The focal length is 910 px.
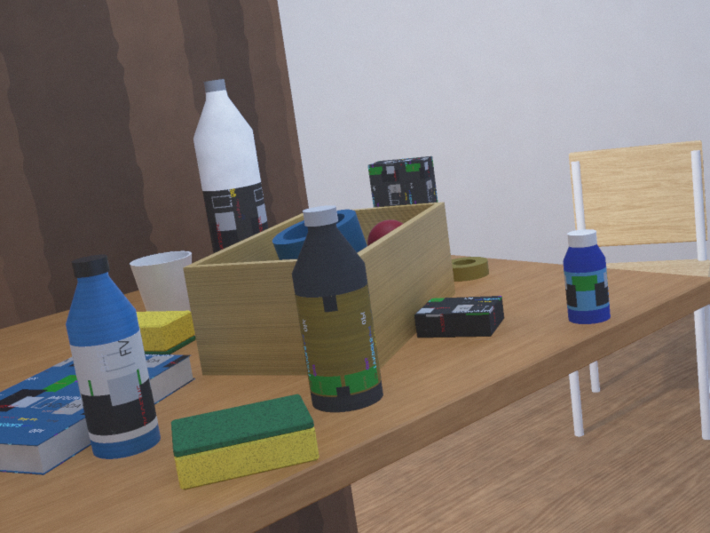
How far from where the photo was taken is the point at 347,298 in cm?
80.3

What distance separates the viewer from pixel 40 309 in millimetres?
1384

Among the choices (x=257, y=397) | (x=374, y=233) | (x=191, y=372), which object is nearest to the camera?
(x=257, y=397)

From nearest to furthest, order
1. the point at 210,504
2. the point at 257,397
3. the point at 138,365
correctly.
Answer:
the point at 210,504 → the point at 138,365 → the point at 257,397

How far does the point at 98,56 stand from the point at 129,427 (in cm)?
80.6

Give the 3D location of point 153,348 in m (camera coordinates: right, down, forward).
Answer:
(-0.238, 0.097, 1.084)

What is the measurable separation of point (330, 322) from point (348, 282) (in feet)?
0.12

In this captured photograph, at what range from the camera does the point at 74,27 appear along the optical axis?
1.39m

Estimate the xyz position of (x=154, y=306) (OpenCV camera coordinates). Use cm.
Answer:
(-26.8, 5.3, 122.4)

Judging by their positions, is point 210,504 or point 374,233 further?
point 374,233

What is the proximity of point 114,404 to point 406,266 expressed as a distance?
14.59 inches

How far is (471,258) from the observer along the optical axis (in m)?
1.28

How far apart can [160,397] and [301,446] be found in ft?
0.85

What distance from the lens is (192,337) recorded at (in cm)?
112.7

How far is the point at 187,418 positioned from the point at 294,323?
0.20 metres

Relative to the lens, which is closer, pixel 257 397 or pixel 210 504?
pixel 210 504

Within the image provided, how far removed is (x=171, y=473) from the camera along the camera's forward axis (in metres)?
0.74

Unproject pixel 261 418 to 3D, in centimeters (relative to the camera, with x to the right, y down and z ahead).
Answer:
(-7.6, 12.3, 73.9)

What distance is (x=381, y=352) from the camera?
0.93 meters

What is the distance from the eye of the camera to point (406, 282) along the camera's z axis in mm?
1011

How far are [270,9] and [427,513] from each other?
1.51 m

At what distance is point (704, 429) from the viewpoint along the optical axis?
274.1cm

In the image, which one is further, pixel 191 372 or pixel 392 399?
pixel 191 372
